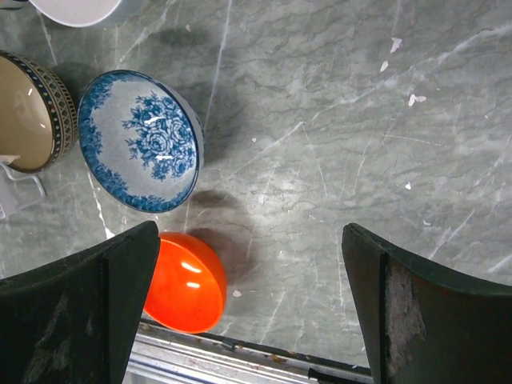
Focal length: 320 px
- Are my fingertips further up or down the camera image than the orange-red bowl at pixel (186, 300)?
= up
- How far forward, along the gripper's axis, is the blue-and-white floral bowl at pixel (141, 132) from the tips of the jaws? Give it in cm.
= 15.2
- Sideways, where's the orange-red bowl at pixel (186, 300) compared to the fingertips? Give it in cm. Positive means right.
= -8.0
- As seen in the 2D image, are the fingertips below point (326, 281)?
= no
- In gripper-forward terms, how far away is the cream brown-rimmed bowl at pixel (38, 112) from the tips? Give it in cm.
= 19.6
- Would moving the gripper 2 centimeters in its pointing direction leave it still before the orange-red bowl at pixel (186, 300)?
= yes
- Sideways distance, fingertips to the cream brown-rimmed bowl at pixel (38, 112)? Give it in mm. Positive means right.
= -240
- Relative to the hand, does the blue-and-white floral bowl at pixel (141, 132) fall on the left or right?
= left
